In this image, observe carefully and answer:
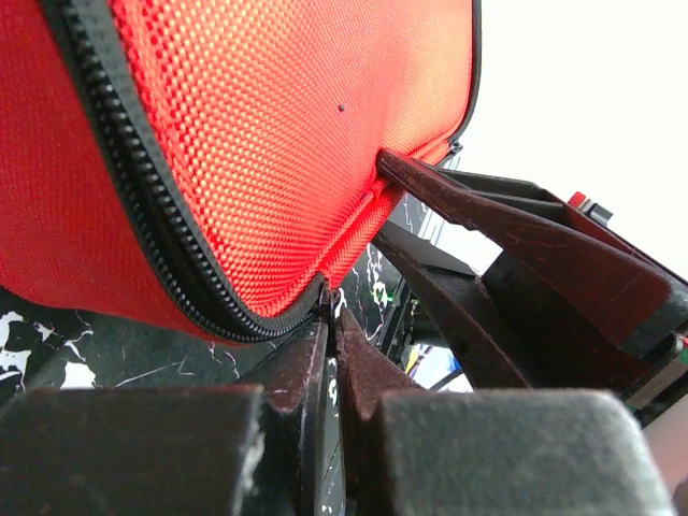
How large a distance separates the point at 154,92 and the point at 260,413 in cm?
6.0

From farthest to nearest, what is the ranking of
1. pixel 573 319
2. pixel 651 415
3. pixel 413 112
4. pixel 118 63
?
1. pixel 413 112
2. pixel 573 319
3. pixel 651 415
4. pixel 118 63

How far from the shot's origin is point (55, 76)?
6.8 centimetres

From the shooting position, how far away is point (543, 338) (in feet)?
0.53

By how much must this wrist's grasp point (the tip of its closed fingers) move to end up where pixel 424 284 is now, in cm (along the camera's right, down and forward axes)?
(3.7, -0.9, 2.1)

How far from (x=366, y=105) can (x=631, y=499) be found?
147 mm

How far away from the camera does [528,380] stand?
14.0 centimetres

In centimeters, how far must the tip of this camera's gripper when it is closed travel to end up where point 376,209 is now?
4.9

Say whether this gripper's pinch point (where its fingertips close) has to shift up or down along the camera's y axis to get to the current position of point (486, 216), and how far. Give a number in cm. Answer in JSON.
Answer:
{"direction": "up", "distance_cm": 3.5}

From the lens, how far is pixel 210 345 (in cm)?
20.8

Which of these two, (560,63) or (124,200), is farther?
(560,63)

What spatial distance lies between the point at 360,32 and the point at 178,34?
3.27 inches

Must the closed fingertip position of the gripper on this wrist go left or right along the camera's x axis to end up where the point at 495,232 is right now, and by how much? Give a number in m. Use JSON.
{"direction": "right", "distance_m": 0.059}

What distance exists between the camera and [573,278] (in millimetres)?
133

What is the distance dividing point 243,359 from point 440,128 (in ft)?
0.56

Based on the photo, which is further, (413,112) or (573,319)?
(413,112)

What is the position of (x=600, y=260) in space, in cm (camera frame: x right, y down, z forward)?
(8.1, 0.0, 12.7)

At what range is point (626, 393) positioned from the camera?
0.12 m

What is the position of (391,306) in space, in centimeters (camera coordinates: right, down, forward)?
(6.0, 5.0, 45.3)

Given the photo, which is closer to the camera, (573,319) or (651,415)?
(651,415)

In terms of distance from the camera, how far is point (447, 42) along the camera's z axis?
0.22 meters

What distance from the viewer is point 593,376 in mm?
134

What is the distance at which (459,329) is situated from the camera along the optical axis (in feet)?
0.53

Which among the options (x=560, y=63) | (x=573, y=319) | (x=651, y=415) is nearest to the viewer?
(x=651, y=415)

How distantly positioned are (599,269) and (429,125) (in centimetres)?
12.6

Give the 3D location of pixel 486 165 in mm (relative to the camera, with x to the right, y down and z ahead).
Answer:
(232, -148, 649)

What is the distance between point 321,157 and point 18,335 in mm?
110
